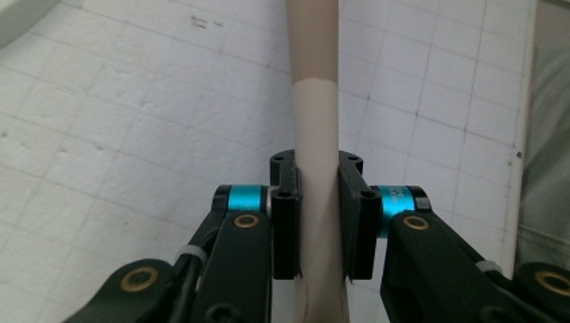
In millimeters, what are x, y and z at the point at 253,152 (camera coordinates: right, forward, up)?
(-14, 126, 4)

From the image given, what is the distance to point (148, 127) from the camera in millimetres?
126

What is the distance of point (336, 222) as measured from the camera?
0.269 ft

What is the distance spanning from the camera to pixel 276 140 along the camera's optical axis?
0.128m

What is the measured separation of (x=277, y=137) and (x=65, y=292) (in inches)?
3.98

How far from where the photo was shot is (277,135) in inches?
5.06

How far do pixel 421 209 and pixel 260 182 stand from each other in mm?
67

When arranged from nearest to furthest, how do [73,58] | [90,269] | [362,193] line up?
1. [362,193]
2. [90,269]
3. [73,58]

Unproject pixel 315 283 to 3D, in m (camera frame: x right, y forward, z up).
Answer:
(0.008, 0.079, -0.033)

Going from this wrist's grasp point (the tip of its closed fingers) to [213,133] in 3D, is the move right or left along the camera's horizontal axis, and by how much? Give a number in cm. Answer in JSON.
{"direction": "left", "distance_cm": 4.1}

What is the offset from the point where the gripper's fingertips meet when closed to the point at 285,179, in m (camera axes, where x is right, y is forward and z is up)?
(-0.009, -0.035, 0.003)

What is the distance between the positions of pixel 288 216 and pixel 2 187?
0.122m

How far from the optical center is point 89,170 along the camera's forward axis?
0.120 meters

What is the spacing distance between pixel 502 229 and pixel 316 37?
0.371ft

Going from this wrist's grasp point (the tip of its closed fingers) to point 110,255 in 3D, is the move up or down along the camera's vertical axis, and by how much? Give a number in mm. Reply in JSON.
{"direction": "down", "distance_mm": 29}

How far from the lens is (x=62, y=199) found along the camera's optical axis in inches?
4.59

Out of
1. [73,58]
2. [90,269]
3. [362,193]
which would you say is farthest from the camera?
[73,58]

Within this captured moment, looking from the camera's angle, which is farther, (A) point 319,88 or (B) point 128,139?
(B) point 128,139

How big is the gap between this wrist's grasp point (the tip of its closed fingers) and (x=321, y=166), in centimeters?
3.3

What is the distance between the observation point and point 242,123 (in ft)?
0.423

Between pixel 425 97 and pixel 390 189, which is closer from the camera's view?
pixel 390 189

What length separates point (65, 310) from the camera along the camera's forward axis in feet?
0.352

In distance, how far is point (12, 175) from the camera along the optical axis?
118 millimetres

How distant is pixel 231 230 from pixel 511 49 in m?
0.167

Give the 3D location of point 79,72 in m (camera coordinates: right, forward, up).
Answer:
(-0.092, 0.130, 0.040)

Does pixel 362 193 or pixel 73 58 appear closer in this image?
pixel 362 193

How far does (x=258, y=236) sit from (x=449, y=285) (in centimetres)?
3.7
